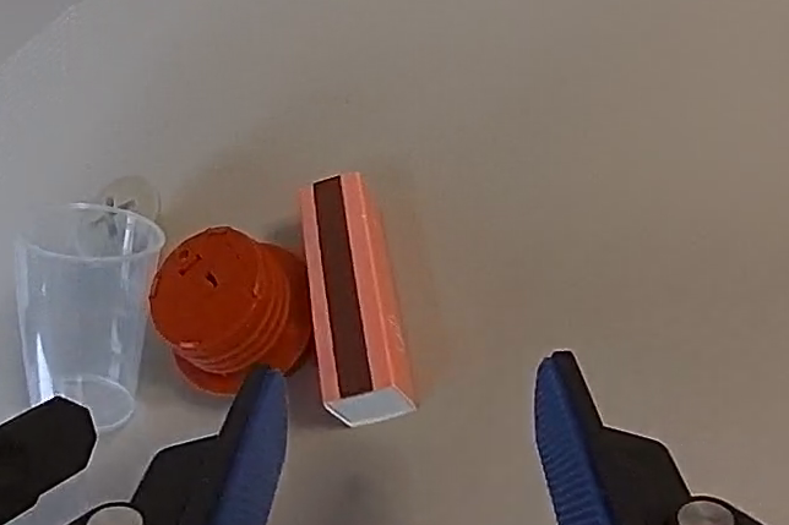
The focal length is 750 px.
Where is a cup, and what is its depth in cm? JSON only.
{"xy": [83, 312], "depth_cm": 17.9}
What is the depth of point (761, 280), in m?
0.173
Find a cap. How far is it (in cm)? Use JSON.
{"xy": [230, 306], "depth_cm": 18.0}
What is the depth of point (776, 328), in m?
0.165
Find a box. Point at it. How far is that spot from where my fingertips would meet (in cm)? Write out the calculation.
Where the fingertips would meet: at (415, 399), depth ≈ 12.9 cm
Box: at (359, 294), depth ≈ 18.3 cm
Forward = object depth - fingertip depth = 18.3 - 12.9 = 5.4 cm
Right of the fingertips ≈ -1.3 cm
Down from the fingertips ≈ -1.1 cm
Total distance = √(forward² + right² + down²) = √(5.4² + (-1.3)² + (-1.1)²) = 5.7 cm
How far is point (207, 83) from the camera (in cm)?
27.8
